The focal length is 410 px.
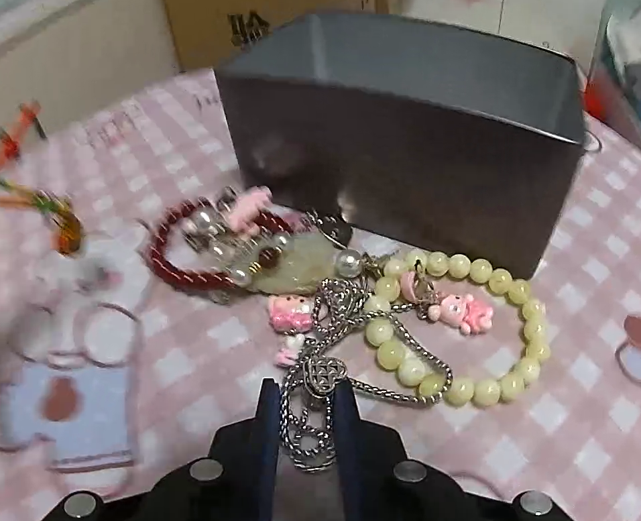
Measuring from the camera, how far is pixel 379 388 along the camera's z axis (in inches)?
5.08

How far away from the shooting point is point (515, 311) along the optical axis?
14.6 centimetres

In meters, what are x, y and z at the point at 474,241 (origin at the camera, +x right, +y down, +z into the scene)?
(0.060, -0.008, 0.154)

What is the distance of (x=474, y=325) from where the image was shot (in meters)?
0.14

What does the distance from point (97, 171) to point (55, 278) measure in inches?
3.40

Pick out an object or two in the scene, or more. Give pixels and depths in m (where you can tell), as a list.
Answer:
- open grey metal box (406, 135): 0.135 m
- silver chain (316, 402)
- dark red bead bracelet (198, 255)
- pale green bead bracelet (473, 336)

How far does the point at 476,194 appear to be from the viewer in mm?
138

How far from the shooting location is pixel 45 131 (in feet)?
2.06

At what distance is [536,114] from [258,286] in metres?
0.17

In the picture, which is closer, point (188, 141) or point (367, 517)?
point (367, 517)

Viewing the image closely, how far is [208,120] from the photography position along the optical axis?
0.836ft

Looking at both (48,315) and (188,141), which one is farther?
(188,141)

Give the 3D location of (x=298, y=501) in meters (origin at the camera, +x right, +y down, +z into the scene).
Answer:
(-0.006, 0.071, 0.108)

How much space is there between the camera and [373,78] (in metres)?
0.22

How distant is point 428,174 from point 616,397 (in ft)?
0.36

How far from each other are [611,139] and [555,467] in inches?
8.60

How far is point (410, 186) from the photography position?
0.15 m

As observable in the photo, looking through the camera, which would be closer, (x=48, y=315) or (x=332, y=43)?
(x=48, y=315)
